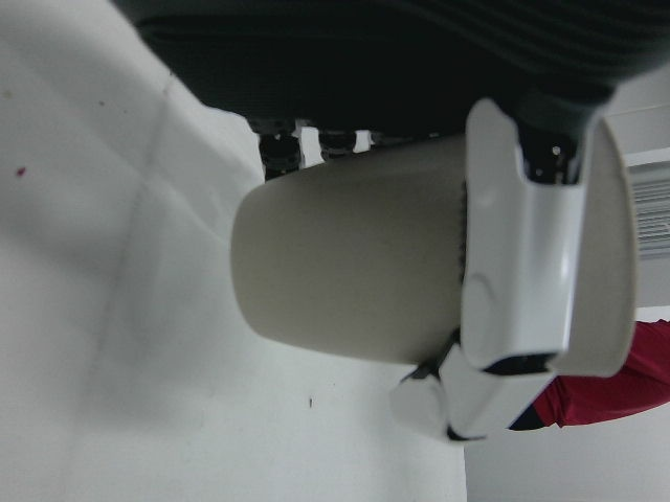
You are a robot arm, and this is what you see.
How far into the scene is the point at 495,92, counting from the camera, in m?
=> 0.079
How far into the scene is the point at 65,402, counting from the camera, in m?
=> 0.165
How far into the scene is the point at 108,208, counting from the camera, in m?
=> 0.192
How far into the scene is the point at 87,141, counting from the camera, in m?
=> 0.183
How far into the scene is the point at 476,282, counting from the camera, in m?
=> 0.087
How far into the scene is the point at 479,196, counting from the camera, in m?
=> 0.084
